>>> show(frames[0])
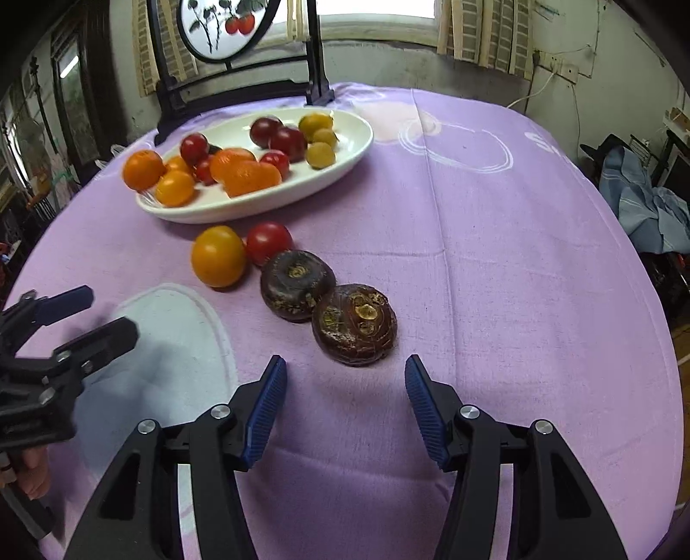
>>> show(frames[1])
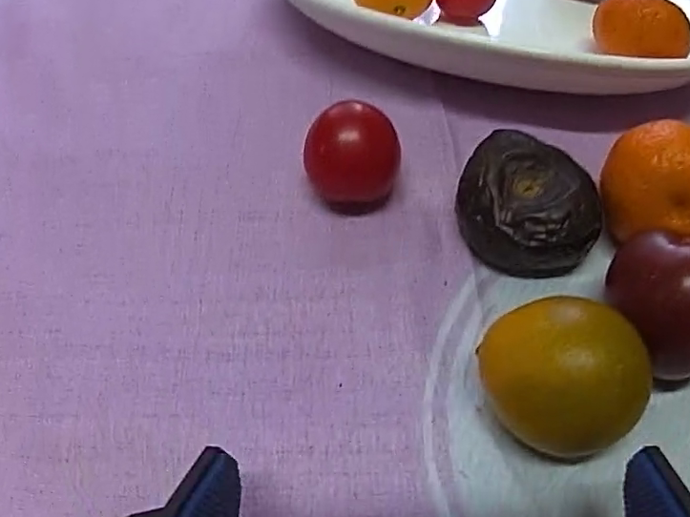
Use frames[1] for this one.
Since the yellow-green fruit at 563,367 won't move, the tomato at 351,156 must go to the right in the image to meet it.
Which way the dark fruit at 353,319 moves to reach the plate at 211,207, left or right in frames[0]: left.
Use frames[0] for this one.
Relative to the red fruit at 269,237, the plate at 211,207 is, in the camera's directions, 4.3cm to the left, 2.4cm up and 0.1cm back.
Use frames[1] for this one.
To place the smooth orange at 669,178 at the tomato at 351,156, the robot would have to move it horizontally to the left in the image.
